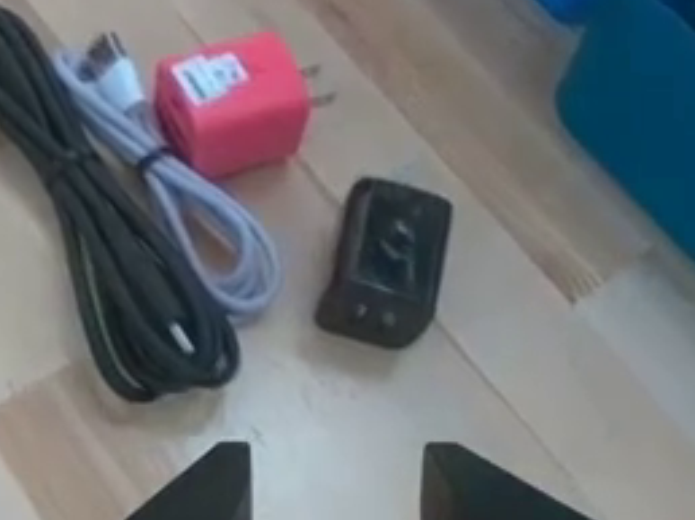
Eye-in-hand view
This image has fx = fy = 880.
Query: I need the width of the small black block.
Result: ~0.030 m.
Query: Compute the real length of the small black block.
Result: ~0.048 m.
